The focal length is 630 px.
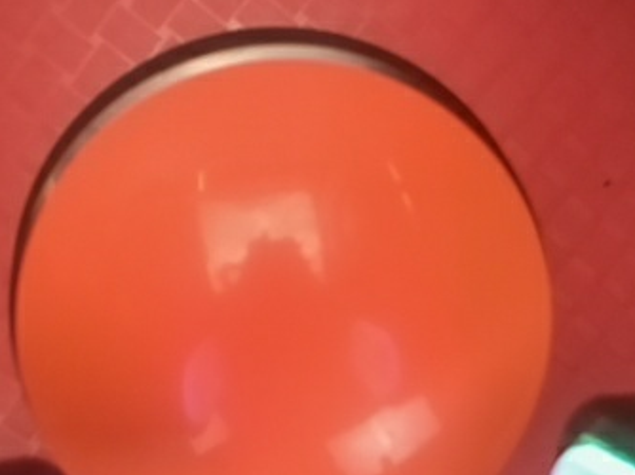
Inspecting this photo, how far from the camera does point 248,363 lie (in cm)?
8.1

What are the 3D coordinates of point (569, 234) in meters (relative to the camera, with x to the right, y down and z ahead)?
(0.049, -0.001, 0.121)

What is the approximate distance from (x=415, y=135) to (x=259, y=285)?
1.09 inches

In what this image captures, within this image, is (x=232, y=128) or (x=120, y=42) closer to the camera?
(x=232, y=128)

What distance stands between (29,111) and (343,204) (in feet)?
0.213

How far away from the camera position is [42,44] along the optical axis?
0.110 metres

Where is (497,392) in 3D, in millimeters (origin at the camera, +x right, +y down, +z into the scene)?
(25, 21, 85)

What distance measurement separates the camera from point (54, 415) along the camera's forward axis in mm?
80

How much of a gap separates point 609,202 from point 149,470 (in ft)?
0.316

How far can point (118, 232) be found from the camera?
0.260 feet

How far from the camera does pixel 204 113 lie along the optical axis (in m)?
0.078

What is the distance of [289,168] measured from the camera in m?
0.080

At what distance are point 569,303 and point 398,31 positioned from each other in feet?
0.202

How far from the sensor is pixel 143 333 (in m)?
0.080

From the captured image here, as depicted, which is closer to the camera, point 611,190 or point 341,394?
point 341,394

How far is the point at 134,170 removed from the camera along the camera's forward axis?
0.079m

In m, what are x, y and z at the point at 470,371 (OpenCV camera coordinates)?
(0.021, 0.018, 0.084)

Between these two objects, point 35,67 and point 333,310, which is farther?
point 35,67

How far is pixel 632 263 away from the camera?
12.2 cm
